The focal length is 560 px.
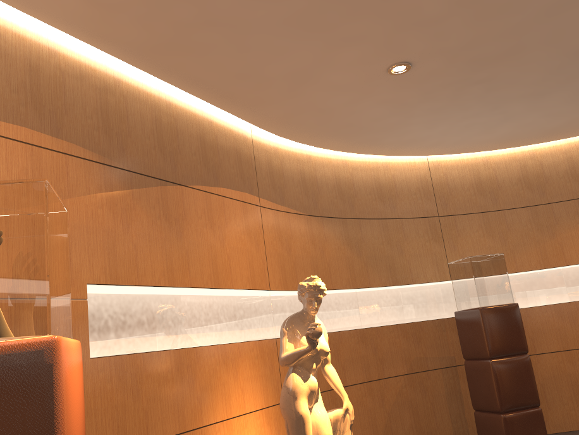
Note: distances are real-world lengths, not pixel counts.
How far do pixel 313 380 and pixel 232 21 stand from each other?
2.39m

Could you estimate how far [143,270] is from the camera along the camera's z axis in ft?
11.6

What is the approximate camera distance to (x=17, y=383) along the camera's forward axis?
1.61 meters

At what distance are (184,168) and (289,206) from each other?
149 cm

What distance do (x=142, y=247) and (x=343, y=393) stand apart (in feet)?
5.72

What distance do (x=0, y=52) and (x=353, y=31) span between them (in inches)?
83.1

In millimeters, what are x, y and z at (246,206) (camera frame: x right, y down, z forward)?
(-364, -97, 4774)

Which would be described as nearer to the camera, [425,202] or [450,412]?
[450,412]

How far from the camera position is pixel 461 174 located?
670cm

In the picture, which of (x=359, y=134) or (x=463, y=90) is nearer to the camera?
(x=463, y=90)

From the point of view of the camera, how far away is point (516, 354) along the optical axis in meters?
5.40

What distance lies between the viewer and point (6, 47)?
9.85ft

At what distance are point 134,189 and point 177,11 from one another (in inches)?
45.1

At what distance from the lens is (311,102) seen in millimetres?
4669

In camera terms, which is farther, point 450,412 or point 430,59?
point 450,412

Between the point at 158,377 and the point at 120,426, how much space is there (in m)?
0.40

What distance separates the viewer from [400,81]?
4.51 metres

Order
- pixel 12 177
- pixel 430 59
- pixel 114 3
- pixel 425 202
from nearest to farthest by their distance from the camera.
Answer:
pixel 12 177 < pixel 114 3 < pixel 430 59 < pixel 425 202

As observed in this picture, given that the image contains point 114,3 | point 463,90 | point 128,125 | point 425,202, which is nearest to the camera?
point 114,3

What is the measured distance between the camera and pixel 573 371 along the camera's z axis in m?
6.21

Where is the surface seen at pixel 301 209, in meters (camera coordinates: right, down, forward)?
(0.12, -0.08, 5.51)

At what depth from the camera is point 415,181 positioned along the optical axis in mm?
6542

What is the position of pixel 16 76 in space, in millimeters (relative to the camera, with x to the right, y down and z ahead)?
(-1481, -760, 3020)
